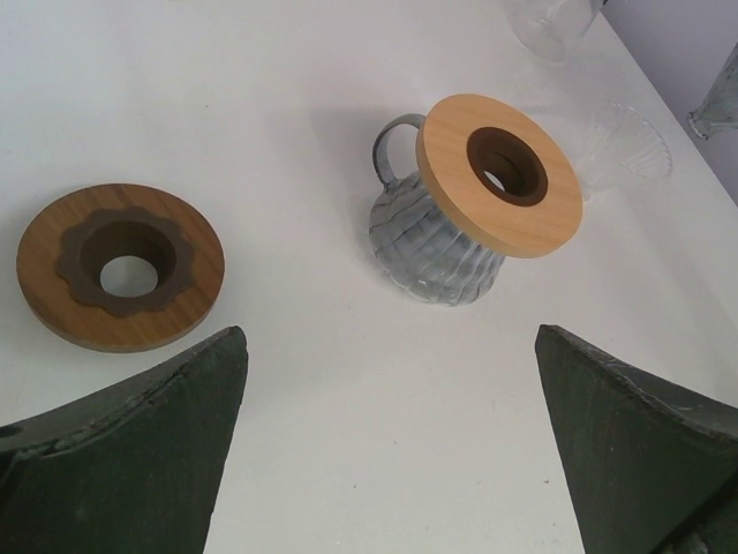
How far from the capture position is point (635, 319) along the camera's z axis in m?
0.457

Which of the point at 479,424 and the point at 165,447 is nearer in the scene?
the point at 165,447

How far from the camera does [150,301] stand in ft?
0.884

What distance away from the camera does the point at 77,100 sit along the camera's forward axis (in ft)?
1.108

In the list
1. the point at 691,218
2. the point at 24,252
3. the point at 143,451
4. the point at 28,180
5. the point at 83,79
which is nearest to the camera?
the point at 143,451

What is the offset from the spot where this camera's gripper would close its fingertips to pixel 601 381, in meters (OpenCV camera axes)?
(0.042, 0.003, -0.049)

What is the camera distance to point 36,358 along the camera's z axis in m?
0.261

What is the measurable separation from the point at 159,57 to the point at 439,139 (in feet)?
0.763

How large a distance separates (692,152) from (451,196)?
0.578 meters

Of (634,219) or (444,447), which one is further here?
(634,219)

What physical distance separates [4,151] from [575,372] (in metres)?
0.340

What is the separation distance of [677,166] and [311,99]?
0.503 metres

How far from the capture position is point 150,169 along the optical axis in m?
0.335

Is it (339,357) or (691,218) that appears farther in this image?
(691,218)

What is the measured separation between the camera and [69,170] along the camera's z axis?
12.38 inches

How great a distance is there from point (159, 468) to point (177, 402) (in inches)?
0.51

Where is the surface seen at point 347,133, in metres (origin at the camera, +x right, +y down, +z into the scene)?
(-0.017, -0.122, 0.421)

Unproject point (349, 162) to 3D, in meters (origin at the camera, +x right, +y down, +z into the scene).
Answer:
(-0.015, -0.094, 0.408)

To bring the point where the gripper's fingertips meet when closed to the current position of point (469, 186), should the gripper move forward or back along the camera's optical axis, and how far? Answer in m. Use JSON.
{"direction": "forward", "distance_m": 0.138}

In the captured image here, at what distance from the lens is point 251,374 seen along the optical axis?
29.8 centimetres

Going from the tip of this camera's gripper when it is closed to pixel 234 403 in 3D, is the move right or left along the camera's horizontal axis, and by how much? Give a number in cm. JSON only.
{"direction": "left", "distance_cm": 4.4}

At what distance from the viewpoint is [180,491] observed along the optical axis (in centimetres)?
10.5

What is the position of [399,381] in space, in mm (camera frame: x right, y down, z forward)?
(21, 70, 334)

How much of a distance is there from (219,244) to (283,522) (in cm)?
16.1

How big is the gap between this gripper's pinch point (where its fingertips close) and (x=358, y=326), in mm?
193

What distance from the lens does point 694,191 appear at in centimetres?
61.9

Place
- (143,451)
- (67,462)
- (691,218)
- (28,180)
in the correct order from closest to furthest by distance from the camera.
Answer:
(67,462)
(143,451)
(28,180)
(691,218)
